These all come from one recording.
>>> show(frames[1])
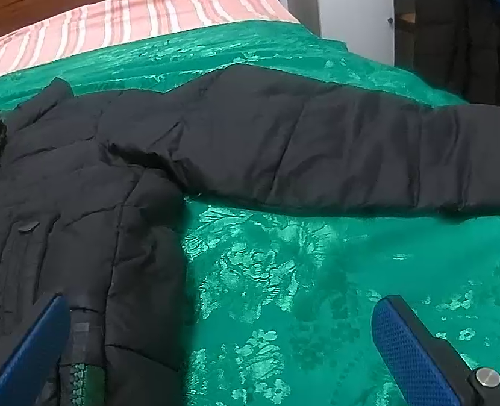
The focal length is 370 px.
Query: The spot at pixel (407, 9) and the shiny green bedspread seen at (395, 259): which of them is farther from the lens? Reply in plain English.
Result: In terms of distance to the camera, between the spot at pixel (407, 9) and the shiny green bedspread seen at (395, 259) the larger belongs to the spot at pixel (407, 9).
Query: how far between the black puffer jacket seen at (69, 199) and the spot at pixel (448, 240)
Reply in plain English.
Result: The actual distance between the black puffer jacket seen at (69, 199) and the spot at pixel (448, 240) is close to 0.235 m.
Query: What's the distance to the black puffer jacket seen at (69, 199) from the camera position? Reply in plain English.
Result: The black puffer jacket seen at (69, 199) sits 0.218 m from the camera.
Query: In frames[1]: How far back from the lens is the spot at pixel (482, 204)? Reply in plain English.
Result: Measured from the camera, the spot at pixel (482, 204) is 0.205 m away.
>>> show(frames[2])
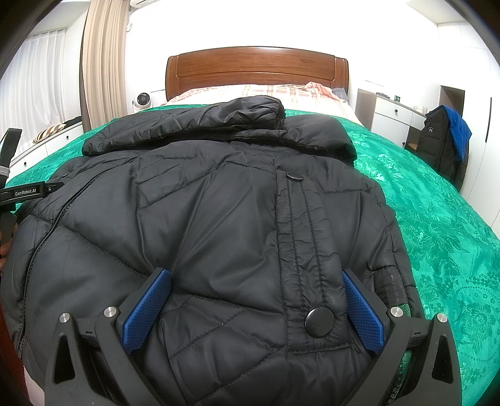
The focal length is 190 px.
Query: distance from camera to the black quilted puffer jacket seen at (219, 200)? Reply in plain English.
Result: The black quilted puffer jacket seen at (219, 200) has a depth from the camera of 0.115 m.
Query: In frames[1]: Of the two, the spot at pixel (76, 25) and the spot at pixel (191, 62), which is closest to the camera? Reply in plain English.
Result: Between the spot at pixel (191, 62) and the spot at pixel (76, 25), the nearer to the camera turns out to be the spot at pixel (191, 62).
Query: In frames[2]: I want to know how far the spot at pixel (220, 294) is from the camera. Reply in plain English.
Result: The camera is separated from the spot at pixel (220, 294) by 0.083 m.
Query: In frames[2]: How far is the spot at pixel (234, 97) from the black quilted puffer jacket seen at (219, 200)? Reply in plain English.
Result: Taking depth into account, the spot at pixel (234, 97) and the black quilted puffer jacket seen at (219, 200) are 1.457 m apart.
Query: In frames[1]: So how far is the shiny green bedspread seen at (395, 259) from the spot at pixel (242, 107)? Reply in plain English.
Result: From the shiny green bedspread seen at (395, 259) to the spot at pixel (242, 107) it is 0.178 m.
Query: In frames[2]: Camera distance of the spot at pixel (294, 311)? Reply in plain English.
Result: The camera is separated from the spot at pixel (294, 311) by 0.074 m.
